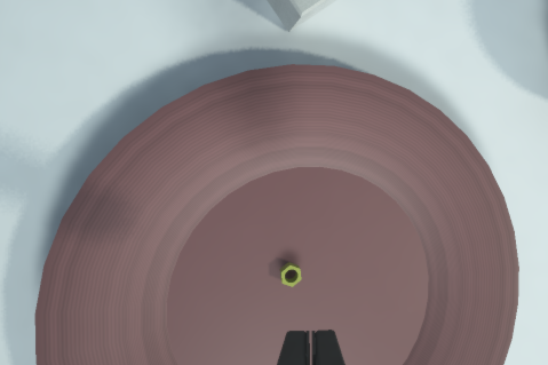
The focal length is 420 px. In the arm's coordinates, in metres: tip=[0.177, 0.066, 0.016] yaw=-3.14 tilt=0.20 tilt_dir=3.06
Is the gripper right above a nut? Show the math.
Nut: at (286, 269)
Spot straight below the gripper: (283, 281)
Offset right in the image ≈ 0.001 m
Offset up in the image ≈ 0.006 m
Image right, in the arm's axes = (cos(yaw), sin(yaw)) = (cos(-3.14), sin(-3.14)) = (-1.000, -0.002)
Image up, in the arm's axes = (-sin(yaw), cos(yaw)) = (0.002, -1.000)
Move = offset right × image right + offset up × image up = 0.001 × (-1.000, -0.002) + 0.006 × (0.002, -1.000) = (-0.001, -0.006) m
Target = tip + move = (0.177, 0.066) + (-0.001, -0.006) = (0.176, 0.060) m
Distance to move = √((-0.001)² + (-0.006)²) = 0.006 m
Lined up (within 0.02 m)? 0.006 < 0.02, so yes
